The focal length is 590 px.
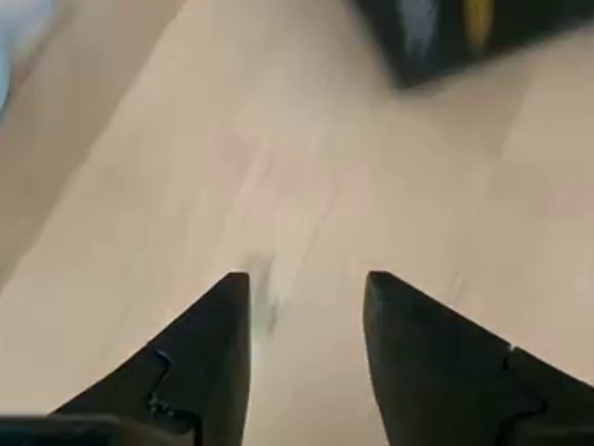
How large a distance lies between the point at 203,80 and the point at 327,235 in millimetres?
83

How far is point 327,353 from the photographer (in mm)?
191

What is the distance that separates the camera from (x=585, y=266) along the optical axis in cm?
19.7

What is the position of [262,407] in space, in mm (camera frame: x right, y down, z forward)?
(-11, 58, 186)

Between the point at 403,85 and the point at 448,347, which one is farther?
the point at 403,85

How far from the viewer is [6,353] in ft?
0.645

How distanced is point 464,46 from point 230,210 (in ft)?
0.337

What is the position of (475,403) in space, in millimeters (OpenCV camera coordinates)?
(20, 20, 67)

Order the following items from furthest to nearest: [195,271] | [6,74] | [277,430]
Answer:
[6,74]
[195,271]
[277,430]

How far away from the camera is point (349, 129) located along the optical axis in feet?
0.722

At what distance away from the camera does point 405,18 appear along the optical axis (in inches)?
8.04

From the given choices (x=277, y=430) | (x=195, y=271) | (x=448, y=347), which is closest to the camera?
(x=448, y=347)

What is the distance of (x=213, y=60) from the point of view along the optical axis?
23.5 cm

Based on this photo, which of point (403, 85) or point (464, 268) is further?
point (403, 85)

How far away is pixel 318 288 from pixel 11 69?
0.162 m

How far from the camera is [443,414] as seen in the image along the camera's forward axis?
0.247 ft

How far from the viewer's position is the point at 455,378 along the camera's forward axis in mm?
71

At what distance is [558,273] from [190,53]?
16.0 centimetres

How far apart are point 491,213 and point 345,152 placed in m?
0.054

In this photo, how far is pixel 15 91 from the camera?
23.7 cm

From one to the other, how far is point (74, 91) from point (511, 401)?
0.219m

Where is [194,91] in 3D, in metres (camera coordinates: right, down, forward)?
(-0.042, -0.053, 0.230)

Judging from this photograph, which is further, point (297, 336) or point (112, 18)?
point (112, 18)
